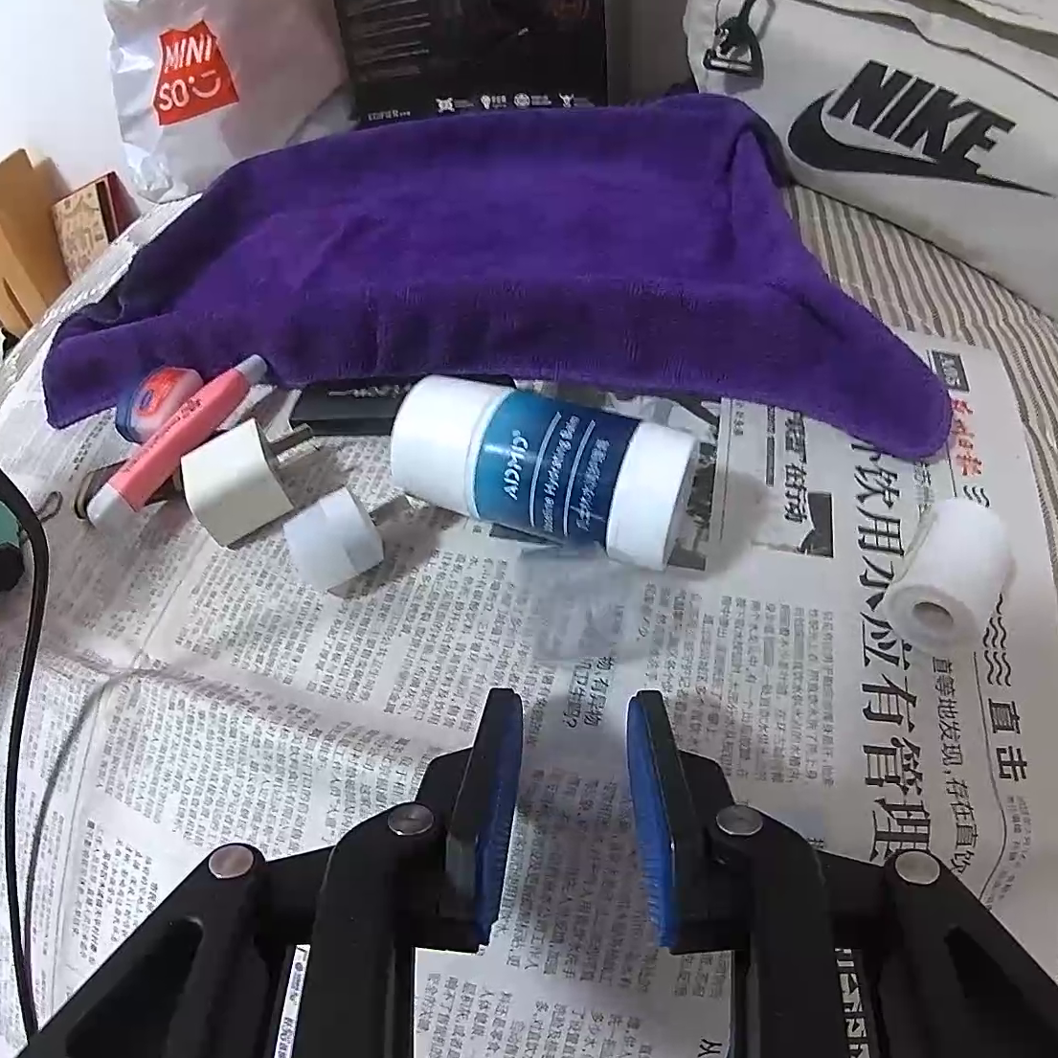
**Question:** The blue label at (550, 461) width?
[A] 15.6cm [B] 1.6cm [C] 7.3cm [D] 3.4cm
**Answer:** [D] 3.4cm

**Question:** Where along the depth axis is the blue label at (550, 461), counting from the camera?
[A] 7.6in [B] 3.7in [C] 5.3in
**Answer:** [C] 5.3in

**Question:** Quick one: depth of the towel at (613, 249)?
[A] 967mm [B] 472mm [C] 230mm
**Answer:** [C] 230mm

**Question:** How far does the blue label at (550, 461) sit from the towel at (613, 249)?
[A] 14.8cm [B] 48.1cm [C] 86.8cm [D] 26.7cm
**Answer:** [A] 14.8cm

